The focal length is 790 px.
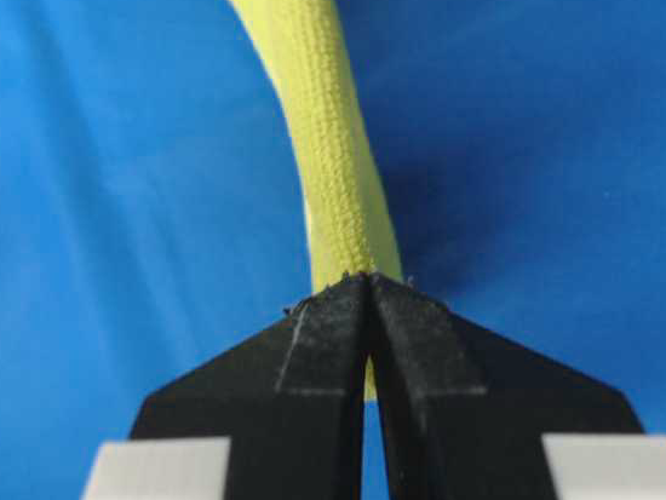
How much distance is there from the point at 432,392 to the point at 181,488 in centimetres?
3.0

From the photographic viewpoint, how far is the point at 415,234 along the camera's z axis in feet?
0.999

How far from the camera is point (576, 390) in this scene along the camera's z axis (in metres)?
0.087

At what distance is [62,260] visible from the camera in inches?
12.91

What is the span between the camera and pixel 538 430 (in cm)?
7.9

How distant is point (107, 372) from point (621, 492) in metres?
0.271

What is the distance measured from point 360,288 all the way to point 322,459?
0.065 m

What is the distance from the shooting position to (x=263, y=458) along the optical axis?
7.7cm

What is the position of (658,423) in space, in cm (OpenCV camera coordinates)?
(11.7, 6.2, 27.9)

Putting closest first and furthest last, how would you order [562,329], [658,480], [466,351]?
1. [658,480]
2. [466,351]
3. [562,329]

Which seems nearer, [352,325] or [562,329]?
[352,325]

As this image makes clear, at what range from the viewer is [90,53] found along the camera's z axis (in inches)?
13.31

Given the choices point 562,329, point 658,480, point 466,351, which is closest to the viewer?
point 658,480

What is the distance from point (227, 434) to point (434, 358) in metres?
0.033

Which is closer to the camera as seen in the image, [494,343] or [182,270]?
[494,343]

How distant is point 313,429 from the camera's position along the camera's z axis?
8.0 cm

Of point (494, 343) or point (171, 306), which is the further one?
point (171, 306)

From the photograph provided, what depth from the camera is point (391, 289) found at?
0.454 ft

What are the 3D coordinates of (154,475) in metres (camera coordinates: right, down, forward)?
(-0.017, 0.022, 0.076)

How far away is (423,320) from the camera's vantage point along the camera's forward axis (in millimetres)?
119

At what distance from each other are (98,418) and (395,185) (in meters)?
0.150

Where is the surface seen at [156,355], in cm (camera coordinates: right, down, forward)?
(-7.0, 4.2, 31.5)

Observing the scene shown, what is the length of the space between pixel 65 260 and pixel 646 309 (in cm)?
22.9
